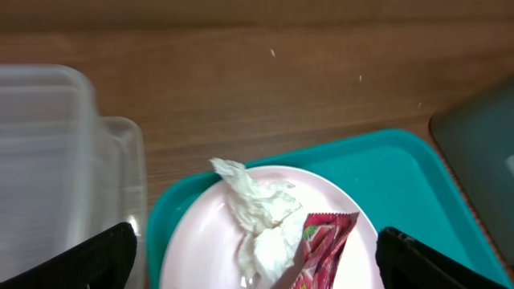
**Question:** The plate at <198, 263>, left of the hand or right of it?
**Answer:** left

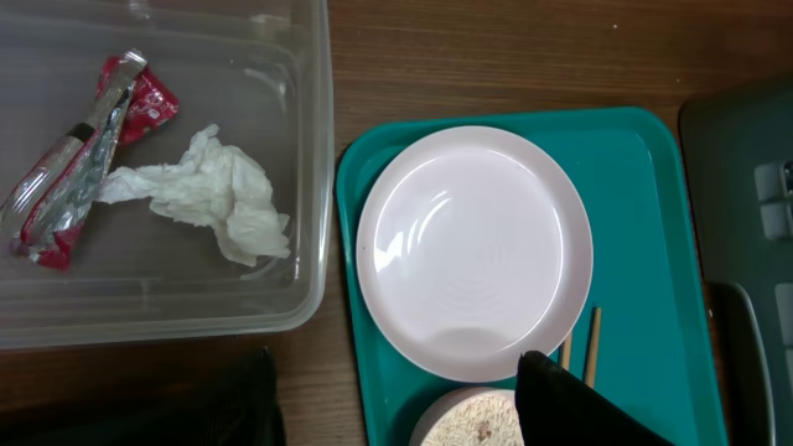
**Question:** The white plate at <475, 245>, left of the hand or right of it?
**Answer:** right

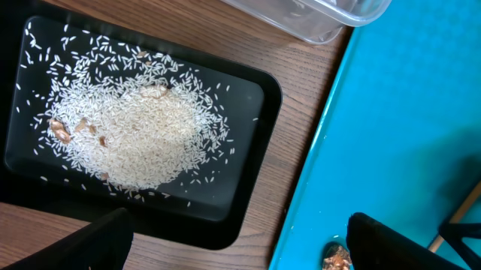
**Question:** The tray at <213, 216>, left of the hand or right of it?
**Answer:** left

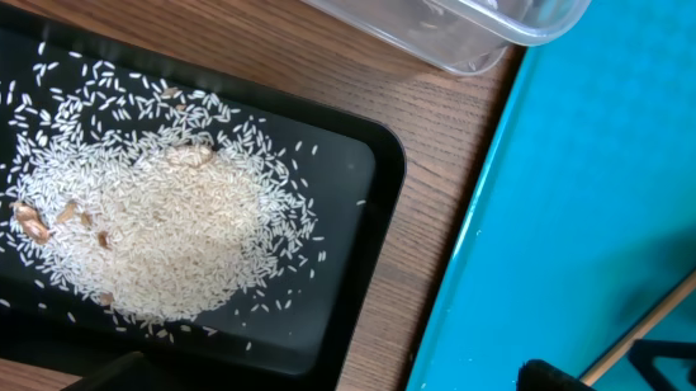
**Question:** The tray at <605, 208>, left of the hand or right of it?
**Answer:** right

